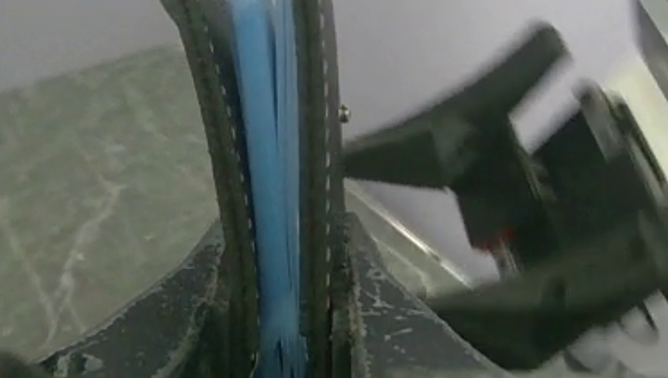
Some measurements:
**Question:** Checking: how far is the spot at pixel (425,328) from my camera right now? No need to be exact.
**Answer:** The spot at pixel (425,328) sits about 3 in away.

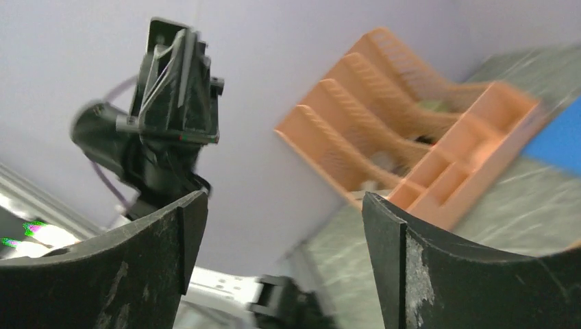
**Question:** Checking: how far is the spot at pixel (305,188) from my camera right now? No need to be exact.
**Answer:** The spot at pixel (305,188) sits about 31 in away.

